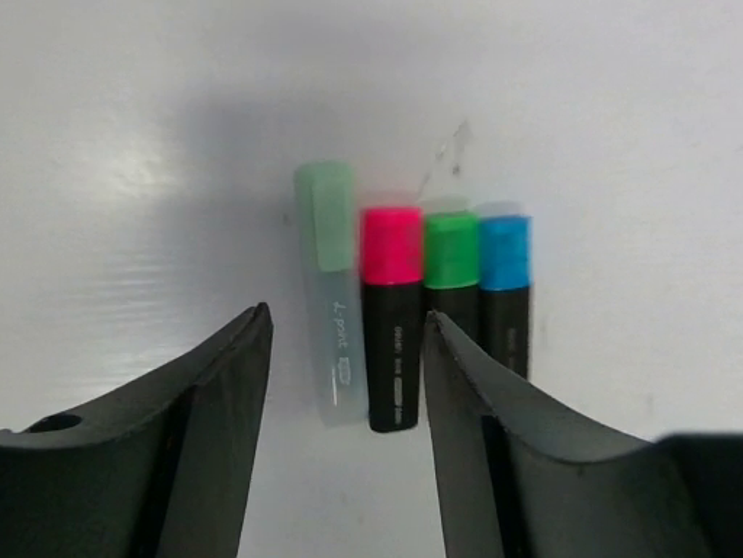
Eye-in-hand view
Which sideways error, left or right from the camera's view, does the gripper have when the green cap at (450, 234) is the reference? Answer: left
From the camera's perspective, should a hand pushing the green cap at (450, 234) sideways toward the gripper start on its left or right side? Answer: right
